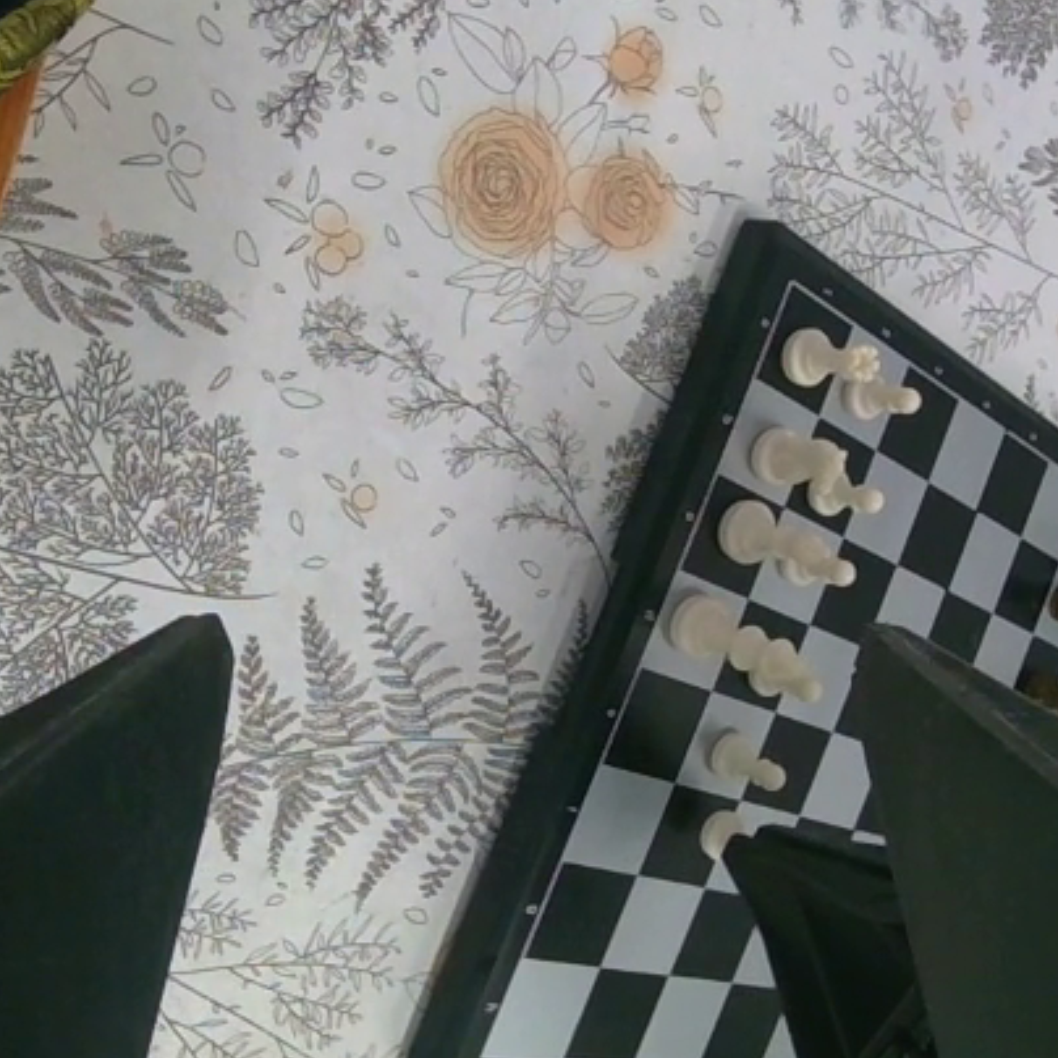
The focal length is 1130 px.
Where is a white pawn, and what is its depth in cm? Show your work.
Pixel: (815, 360)
Opposite edges: (781, 357), (878, 357)
Span in pixels = 878 - 781 = 97 px
Actual span ~ 3.0 cm
Depth = focal length * actual span / span in pixels = 1130 * 3.0 / 97 = 34.9 cm
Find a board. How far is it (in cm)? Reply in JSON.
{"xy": [601, 996], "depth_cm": 35.8}
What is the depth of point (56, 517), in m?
0.26
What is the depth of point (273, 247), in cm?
27.3
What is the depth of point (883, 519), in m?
0.39
